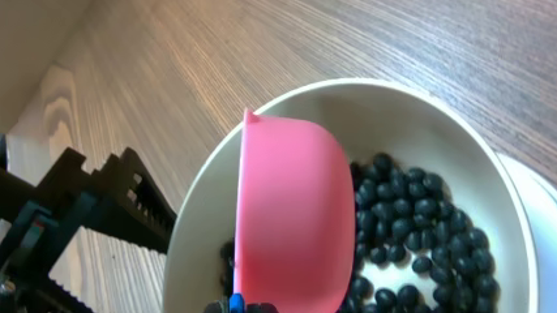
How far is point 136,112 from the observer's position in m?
0.515

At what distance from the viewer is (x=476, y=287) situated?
179 millimetres

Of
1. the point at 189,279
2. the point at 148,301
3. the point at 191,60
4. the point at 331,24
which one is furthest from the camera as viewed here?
the point at 191,60

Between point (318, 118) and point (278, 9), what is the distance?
0.762 feet

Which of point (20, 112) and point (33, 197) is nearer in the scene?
point (33, 197)

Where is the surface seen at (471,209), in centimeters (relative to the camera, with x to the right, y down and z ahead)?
(8.3, 2.3, 18.9)

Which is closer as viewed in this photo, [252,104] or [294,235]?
[294,235]

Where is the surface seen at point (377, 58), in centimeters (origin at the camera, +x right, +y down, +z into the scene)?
(7.1, -7.1, 31.6)

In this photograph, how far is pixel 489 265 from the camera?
179 mm

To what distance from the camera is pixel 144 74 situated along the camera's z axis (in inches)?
21.12

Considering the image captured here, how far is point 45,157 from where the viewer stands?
2.180 ft

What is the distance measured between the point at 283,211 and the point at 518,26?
21.6 cm

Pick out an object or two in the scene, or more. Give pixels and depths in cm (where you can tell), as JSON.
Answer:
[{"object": "pink scoop", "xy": [294, 222], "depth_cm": 12.2}, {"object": "white bowl", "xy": [424, 101]}]

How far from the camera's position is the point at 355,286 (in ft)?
0.675

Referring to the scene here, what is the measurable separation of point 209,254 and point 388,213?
9.2cm

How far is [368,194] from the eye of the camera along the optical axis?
21.3cm

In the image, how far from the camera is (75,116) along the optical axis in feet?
2.098

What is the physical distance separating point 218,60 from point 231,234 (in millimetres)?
263
